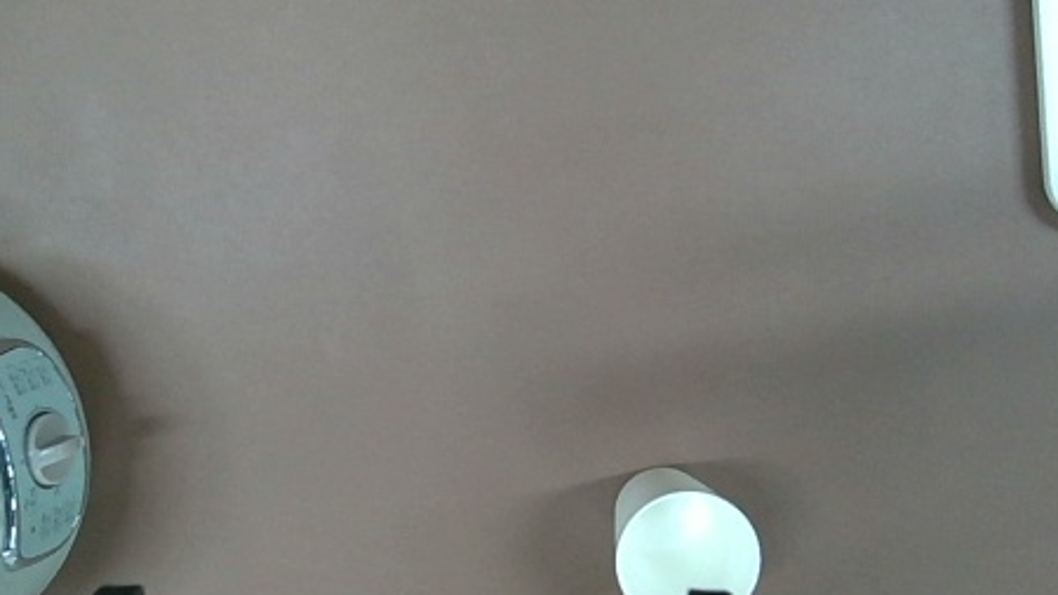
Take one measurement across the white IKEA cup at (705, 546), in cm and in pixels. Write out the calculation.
Actual span ~ 7.7 cm
Endpoints: (618, 551), (759, 544)
Apparent span = sqrt((759 - 618)**2 + (551 - 544)**2) = 141 px
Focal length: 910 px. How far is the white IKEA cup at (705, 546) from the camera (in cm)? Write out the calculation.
Distance = focal length * actual span / apparent span = 910 * 7.7 / 141 = 49.7 cm
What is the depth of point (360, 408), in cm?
56.9
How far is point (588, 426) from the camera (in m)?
0.565
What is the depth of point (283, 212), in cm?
55.8
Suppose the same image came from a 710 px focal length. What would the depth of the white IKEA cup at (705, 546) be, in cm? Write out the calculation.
Distance = focal length * actual span / apparent span = 710 * 7.7 / 141 = 38.8 cm
